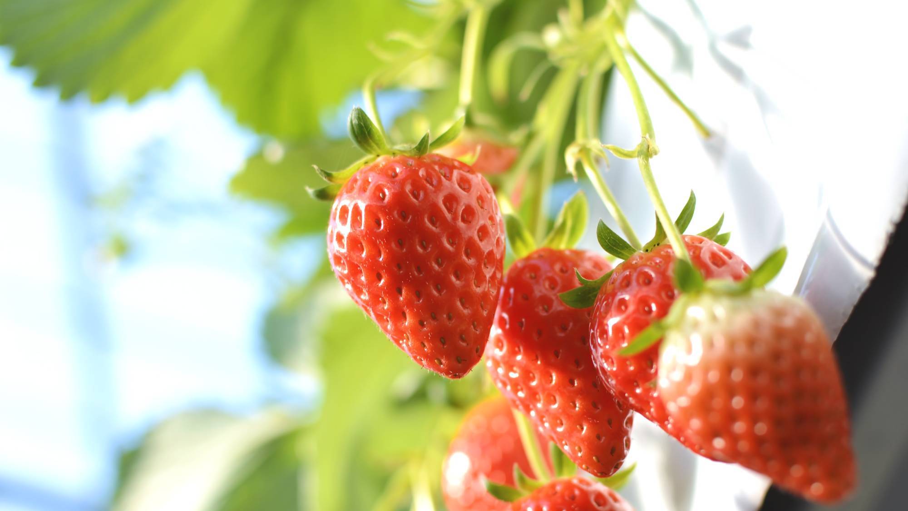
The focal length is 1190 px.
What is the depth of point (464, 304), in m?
0.214
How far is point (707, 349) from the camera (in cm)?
17.9
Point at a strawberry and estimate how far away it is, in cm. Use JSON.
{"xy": [416, 246], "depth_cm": 21.6}
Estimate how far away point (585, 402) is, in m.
0.217
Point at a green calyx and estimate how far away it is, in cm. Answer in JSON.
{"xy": [703, 288], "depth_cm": 18.5}
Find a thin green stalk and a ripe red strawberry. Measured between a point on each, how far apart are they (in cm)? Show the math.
Thin green stalk: pixel (644, 143), depth ≈ 20.9 cm
Ripe red strawberry: pixel (557, 359), depth ≈ 22.1 cm
Offset across the image ≈ 4.1 cm
Depth offset = 22.1 − 20.9 = 1.2 cm
Distance = √(offset across the image² + depth offset²) = √(4.1² + 1.2²) = 4.3 cm
